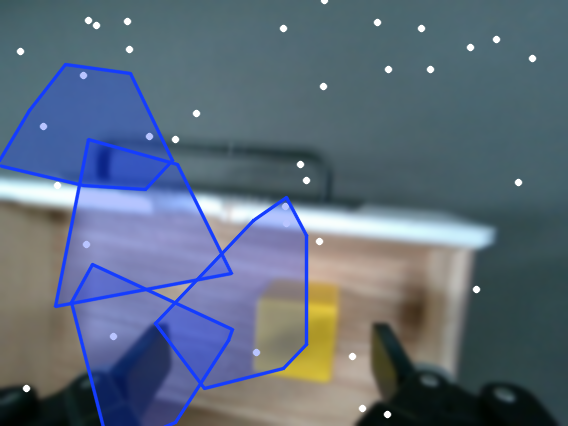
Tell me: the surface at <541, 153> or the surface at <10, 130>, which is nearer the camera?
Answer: the surface at <541, 153>
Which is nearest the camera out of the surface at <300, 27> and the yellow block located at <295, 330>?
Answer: the yellow block located at <295, 330>
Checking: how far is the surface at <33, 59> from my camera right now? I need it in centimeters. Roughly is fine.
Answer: 37 cm
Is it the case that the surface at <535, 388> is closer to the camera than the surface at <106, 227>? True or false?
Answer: false
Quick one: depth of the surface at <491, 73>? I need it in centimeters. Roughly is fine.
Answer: 32 cm
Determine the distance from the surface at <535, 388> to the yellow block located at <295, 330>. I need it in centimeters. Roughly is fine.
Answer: 33 cm
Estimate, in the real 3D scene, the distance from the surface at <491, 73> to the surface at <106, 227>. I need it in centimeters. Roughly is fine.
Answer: 37 cm
